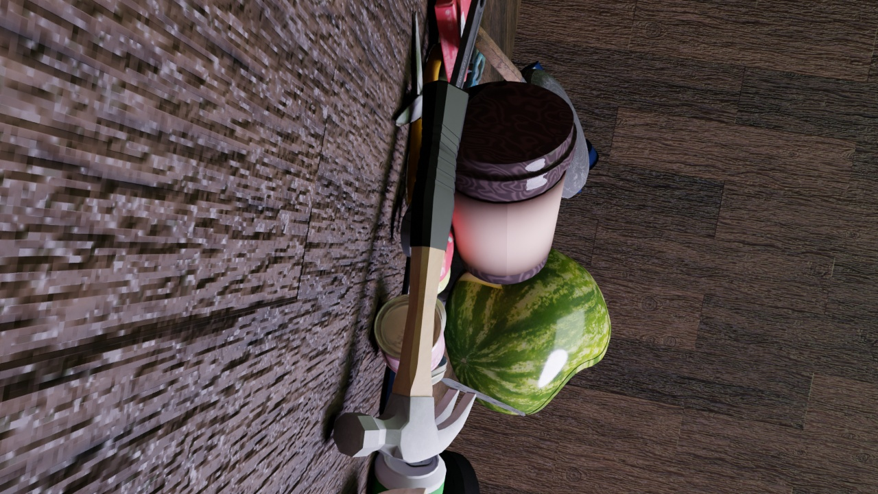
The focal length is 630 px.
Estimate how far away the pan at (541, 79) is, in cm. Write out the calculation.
Opposite edges: (481, 27), (576, 194)
Physical size across the line of sight ≈ 26.9 cm
Size in pixels = √((576 - 481)² + (194 - 27)²) = 192 px
Distance from the camera = focal length · physical size / size in pixels = 630 · 26.9 / 192 = 88.3 cm
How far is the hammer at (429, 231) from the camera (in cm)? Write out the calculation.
Opposite edges: (465, 91), (368, 454)
Physical size across the line of sight ≈ 33.1 cm
Size in pixels = √((465 - 368)² + (454 - 91)²) = 376 px
Distance from the camera = focal length · physical size / size in pixels = 630 · 33.1 / 376 = 55.5 cm
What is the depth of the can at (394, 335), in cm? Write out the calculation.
Opposite edges: (395, 297), (395, 372)
Physical size across the line of sight ≈ 7.6 cm
Size in pixels = 372 - 297 = 75 px
Distance from the camera = focal length · physical size / size in pixels = 630 · 7.6 / 75 = 63.8 cm
